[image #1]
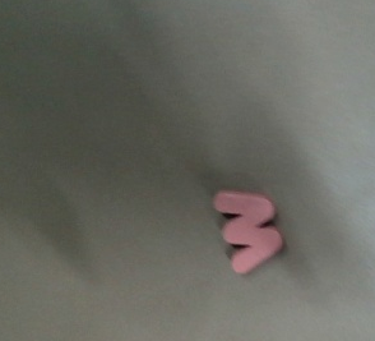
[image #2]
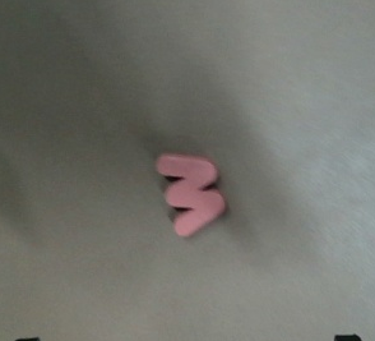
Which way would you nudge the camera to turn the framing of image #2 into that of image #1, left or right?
Left.
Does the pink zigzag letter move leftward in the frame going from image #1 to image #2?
Yes.
